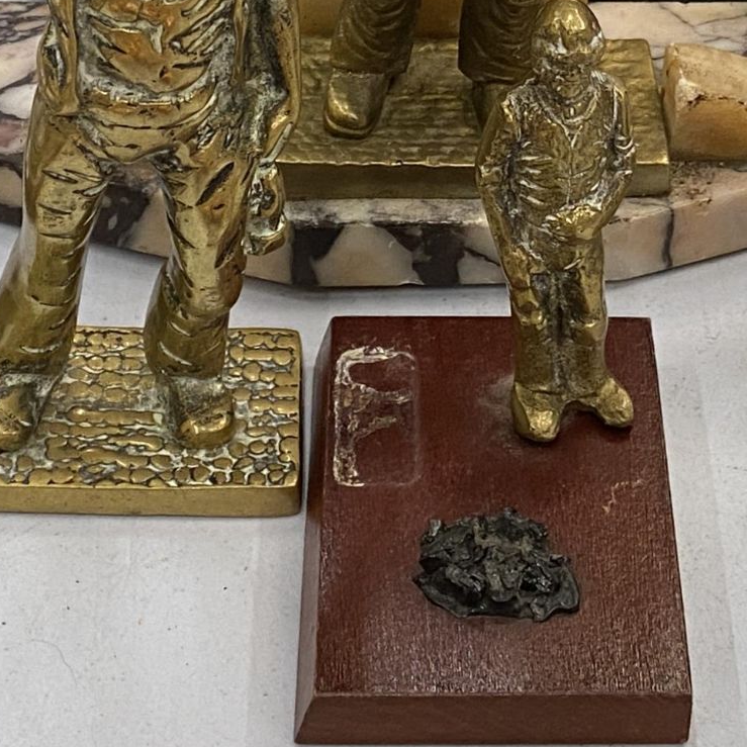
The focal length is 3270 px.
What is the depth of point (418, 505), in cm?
97.9
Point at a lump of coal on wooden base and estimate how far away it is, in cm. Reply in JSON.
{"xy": [495, 569], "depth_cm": 95.3}
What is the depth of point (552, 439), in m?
0.997
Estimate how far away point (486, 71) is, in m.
1.079
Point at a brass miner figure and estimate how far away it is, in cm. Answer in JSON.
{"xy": [132, 36], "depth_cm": 90.0}
